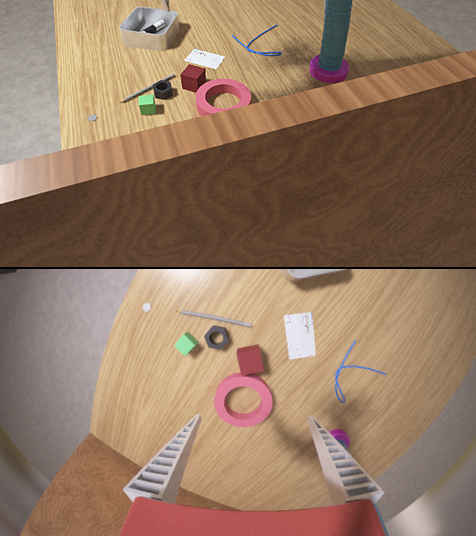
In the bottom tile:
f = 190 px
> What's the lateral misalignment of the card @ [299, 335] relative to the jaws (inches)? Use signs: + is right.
3.3
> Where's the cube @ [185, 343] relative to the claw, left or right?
left
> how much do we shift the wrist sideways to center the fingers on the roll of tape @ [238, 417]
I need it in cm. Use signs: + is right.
-3.5
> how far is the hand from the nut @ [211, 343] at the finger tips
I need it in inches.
7.9
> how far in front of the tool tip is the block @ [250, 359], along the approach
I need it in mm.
166
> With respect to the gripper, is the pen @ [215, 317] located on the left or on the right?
left
